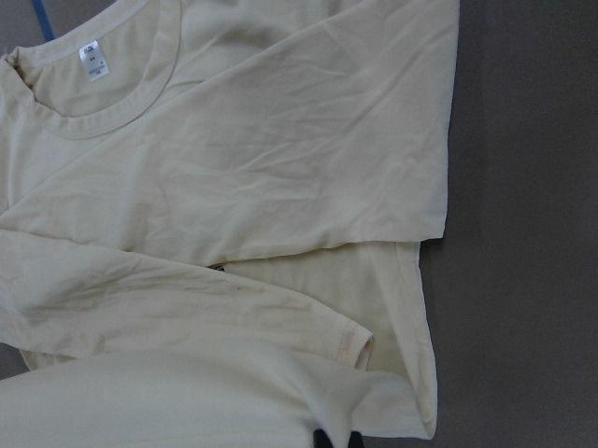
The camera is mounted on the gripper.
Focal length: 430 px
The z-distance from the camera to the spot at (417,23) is 0.243 meters.
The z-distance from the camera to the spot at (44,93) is 0.360 meters.
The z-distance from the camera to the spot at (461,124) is 0.257 meters.
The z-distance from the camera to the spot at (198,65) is 0.302 meters.
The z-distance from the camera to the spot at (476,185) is 0.260 meters.
